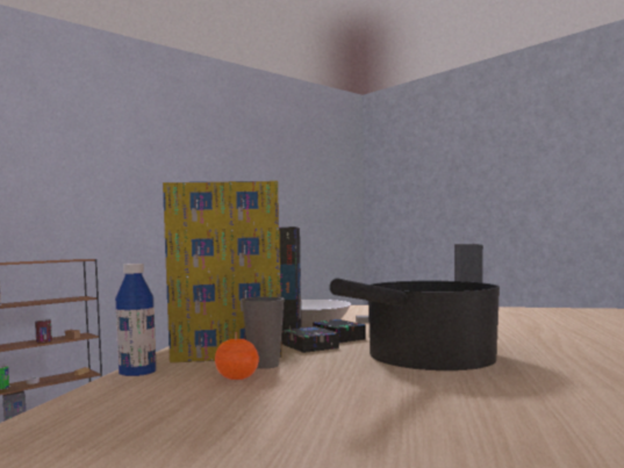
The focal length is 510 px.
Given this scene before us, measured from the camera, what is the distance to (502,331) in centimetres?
107.0

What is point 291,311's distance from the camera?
98.6cm

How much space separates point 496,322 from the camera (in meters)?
0.803

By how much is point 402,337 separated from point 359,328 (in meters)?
0.212

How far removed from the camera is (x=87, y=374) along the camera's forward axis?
247.2 centimetres

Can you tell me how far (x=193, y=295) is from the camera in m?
0.806

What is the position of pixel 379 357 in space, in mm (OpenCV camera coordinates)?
(104, 194, 810)

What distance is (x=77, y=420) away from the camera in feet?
1.733

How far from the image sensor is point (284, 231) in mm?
989

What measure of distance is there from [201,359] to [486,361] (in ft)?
1.425

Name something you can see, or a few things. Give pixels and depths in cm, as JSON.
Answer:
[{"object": "box", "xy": [344, 329], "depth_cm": 96.0}, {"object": "cup", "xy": [264, 328], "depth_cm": 75.7}, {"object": "bottle", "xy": [135, 324], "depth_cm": 71.7}]

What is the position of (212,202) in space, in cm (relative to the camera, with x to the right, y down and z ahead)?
(-16.0, -5.0, 81.5)

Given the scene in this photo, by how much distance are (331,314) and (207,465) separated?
0.664 meters

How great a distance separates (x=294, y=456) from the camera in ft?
1.469

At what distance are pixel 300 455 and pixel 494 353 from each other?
44.8cm
